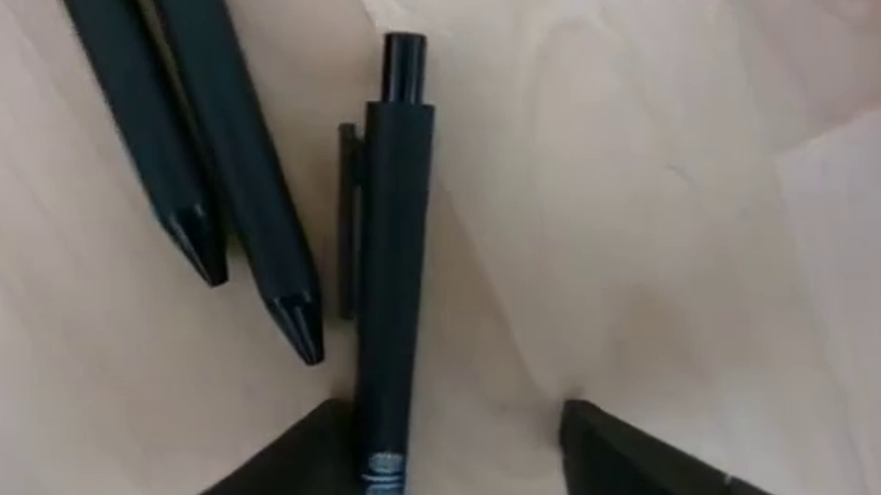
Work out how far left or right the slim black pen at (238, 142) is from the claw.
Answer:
It's 2.6 cm left.
